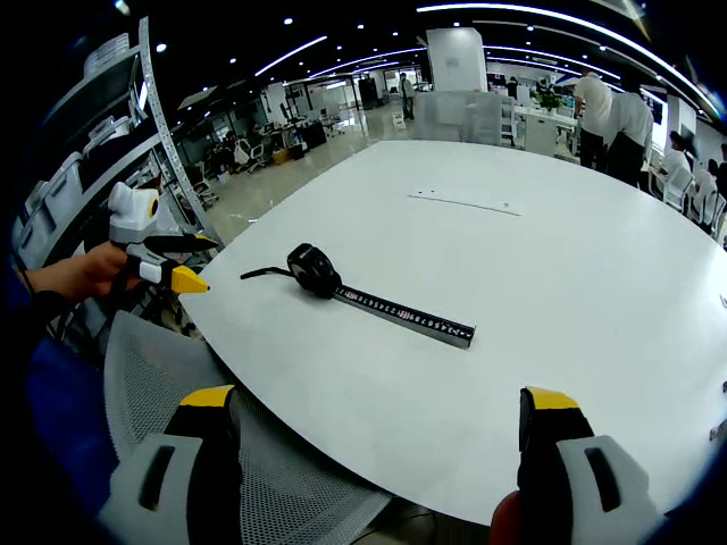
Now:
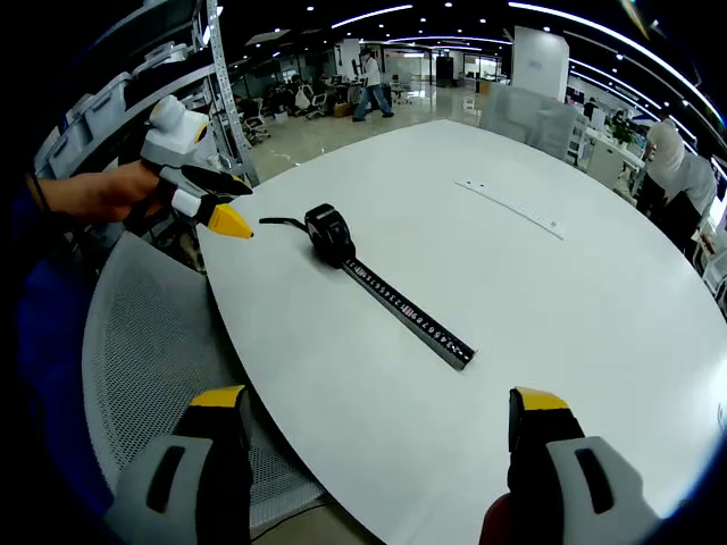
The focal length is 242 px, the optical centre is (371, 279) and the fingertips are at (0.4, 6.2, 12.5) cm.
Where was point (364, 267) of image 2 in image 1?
[353, 290]
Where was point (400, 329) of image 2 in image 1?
[401, 332]
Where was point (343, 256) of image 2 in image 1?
[332, 286]
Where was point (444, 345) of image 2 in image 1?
[446, 332]
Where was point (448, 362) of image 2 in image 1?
[453, 345]
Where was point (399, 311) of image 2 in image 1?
[397, 317]
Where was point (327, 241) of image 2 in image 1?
[314, 276]
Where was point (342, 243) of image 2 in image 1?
[328, 275]
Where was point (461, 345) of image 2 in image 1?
[461, 327]
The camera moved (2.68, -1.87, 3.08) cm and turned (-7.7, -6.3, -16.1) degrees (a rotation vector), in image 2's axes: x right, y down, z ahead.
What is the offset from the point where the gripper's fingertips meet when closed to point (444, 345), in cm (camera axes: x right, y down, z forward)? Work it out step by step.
In image 1: (446, 332)
Lens distortion: small
Without the rotation = (446, 332) rotated by (7.7, 6.3, 16.1) degrees = (460, 323)
Parallax in y = 323 − 345 = -22 px
Pixels from centre = 323 − 279 = 44 px
Depth = (focal length × move down − pixels from centre × move ahead) / parallax = (242 × (-1.87) − 44 × 3.08) / (-22) = (-452.54 − 135.52) / (-22) = -588.06 / (-22) = 26.7 cm
Right of the camera ≈ 8.6 cm
Down from the camera ≈ 7.8 cm
Offset = (right, down, depth) − fingertips = (8.6, 7.8, 26.7) − (0.4, 6.2, 12.5) = (8.2, 1.6, 14.2) cm
Would the fingertips close on that exact spot? no
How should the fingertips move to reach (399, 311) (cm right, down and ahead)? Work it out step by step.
In image 1: (397, 317)
Lens distortion: small
Without the rotation = (397, 317) rotated by (7.7, 6.3, 16.1) degrees = (416, 294)
Parallax in x = 416 − 399 = 17 px
Pixels from centre = 416 − 371 = 45 px
Depth = (focal length × move right − pixels from centre × move ahead) / parallax = (242 × 2.68 − 45 × 3.08) / 17 = (648.56 − 138.6) / 17 = 509.96 / 17 = 30.0 cm
Right of the camera = (x − centre x) × depth / focal length = (399 − 371) × 30.0 / 242 = 3.5 cm
Down from the camera = (y − centre y) × depth / focal length = (311 − 279) × 30.0 / 242 = 4.0 cm
Offset = (right, down, depth) − fingertips = (3.5, 4.0, 30.0) − (0.4, 6.2, 12.5) = (3.1, -2.2, 17.5) cm
Would the fingertips close on that exact spot? no
